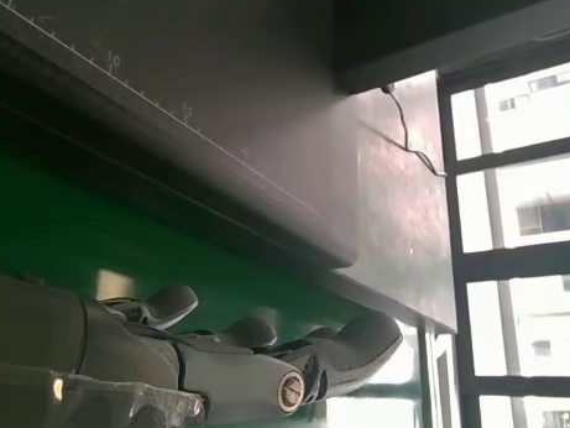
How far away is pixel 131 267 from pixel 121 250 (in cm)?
1.4

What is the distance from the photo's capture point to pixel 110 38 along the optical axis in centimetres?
23.3

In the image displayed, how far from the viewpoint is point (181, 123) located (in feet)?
0.876

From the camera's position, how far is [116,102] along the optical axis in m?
0.234

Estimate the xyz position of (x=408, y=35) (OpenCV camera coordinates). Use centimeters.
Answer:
(8.9, -13.0, 38.6)

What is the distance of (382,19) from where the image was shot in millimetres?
400

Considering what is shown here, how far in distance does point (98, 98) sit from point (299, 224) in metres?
0.169

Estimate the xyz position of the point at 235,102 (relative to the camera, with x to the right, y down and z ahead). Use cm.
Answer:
(-2.9, -6.5, 30.6)

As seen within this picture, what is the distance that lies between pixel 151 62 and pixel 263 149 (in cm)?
9.6

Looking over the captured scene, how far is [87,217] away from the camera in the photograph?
0.315 m

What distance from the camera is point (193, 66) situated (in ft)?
0.914

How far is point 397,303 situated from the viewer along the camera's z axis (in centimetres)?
55.3

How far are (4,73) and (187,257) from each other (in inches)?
7.98

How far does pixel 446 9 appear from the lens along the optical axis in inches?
14.65

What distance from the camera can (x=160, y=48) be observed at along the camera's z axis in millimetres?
258

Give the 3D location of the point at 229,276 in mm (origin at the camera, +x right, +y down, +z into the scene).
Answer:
(-44, 48, 416)

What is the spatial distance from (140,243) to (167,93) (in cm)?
12.3

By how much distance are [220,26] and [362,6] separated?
0.158 metres
